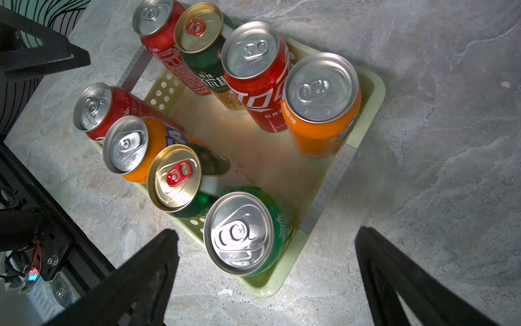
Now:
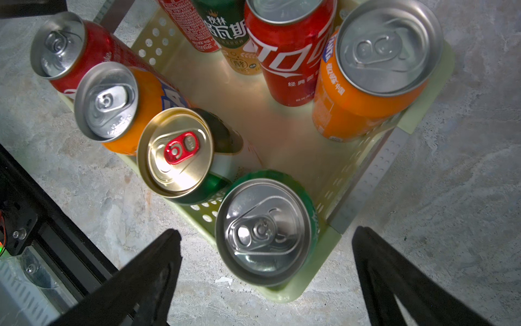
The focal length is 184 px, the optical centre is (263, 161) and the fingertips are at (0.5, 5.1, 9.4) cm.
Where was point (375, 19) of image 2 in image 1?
[311, 69]
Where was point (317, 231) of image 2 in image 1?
[283, 231]
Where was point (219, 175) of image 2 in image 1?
[208, 192]
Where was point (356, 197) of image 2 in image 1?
[318, 203]
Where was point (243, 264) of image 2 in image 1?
[225, 260]
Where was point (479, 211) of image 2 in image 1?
[448, 210]
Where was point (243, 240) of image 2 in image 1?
[225, 241]
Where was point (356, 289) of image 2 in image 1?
[344, 293]
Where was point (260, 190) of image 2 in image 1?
[236, 201]
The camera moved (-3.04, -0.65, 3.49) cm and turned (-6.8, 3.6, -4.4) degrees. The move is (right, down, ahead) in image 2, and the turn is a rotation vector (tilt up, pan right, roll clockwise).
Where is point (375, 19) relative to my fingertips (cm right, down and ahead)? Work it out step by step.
In image 1: (311, 69)
Lens distortion: small
Corrected for the turn = (311, 69) rotated by (6.8, -3.6, 4.4) degrees = (310, 46)
Disparity in x = 310 - 375 = -65 px
Pixels from centre = 310 - 263 = 47 px
Depth = (focal length · move right - pixels from centre · move ahead) / disparity = (184 · (-3.04) - 47 · 3.49) / (-65) = (-559.36 - 164.03) / (-65) = -723.39 / (-65) = 11.1 cm
Right of the camera ≈ 6.8 cm
Down from the camera ≈ -8.0 cm
From the fingertips = (right, down, depth) - fingertips = (6.8, -8.0, 11.1) - (0.5, 5.1, 9.4) = (6.3, -13.1, 1.7) cm
Between the fingers? no
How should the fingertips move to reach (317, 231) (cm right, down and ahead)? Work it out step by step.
In image 1: (283, 231)
Lens distortion: small
Corrected for the turn = (283, 231) rotated by (6.8, -3.6, 4.4) degrees = (266, 208)
Disparity in x = 266 - 317 = -51 px
Pixels from centre = 266 - 263 = 3 px
Depth = (focal length · move right - pixels from centre · move ahead) / disparity = (184 · (-3.04) - 3 · 3.49) / (-51) = (-559.36 - 10.47) / (-51) = -569.83 / (-51) = 11.2 cm
Right of the camera ≈ 3.3 cm
Down from the camera ≈ 4.0 cm
From the fingertips = (right, down, depth) - fingertips = (3.3, 4.0, 11.2) - (0.5, 5.1, 9.4) = (2.8, -1.1, 1.8) cm
Between the fingers? no
